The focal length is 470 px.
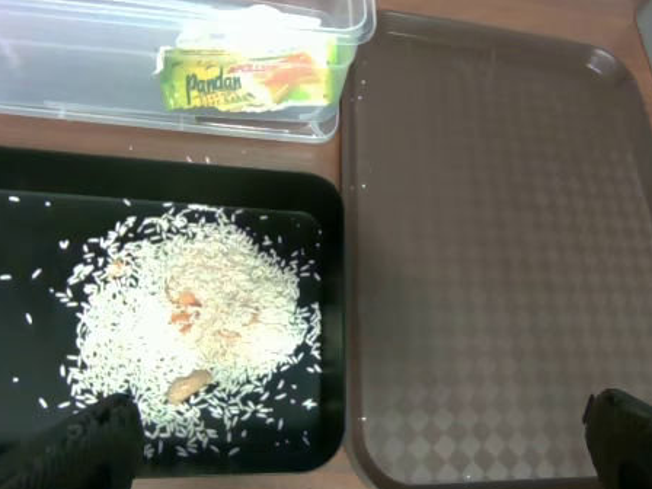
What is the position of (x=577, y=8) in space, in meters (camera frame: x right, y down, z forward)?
(0.277, -0.262, 0.501)

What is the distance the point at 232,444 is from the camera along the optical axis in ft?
0.947

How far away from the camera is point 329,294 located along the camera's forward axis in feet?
1.077

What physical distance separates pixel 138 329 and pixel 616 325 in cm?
35.1

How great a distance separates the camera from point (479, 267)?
35.8cm

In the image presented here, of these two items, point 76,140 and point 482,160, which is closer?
point 76,140

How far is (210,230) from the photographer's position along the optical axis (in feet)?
1.112

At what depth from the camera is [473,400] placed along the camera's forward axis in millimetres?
318

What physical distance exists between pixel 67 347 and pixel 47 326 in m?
0.018

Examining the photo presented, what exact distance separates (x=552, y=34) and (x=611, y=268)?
0.856 ft

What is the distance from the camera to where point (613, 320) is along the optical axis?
35.7 cm

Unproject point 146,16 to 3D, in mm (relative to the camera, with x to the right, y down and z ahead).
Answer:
(-104, -133, 283)

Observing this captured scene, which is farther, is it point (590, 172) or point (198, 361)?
point (590, 172)

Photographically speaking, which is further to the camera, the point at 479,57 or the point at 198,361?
the point at 479,57

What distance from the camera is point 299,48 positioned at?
30.8 cm

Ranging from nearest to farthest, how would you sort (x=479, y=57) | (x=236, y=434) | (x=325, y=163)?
(x=236, y=434) → (x=325, y=163) → (x=479, y=57)

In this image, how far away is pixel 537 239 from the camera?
1.235 feet

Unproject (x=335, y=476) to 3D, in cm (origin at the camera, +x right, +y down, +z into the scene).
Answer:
(0.6, 14.3, 28.8)

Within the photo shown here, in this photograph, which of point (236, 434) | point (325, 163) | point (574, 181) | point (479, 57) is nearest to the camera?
point (236, 434)

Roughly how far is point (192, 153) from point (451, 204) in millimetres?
205

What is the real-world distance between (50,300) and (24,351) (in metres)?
0.033

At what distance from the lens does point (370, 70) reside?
419 mm

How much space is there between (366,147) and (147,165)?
0.166 metres
